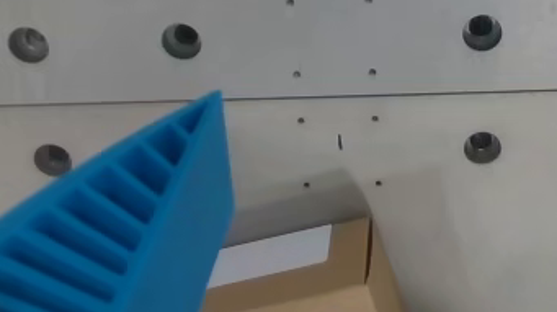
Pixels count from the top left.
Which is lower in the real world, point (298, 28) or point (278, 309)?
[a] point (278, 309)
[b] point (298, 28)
b

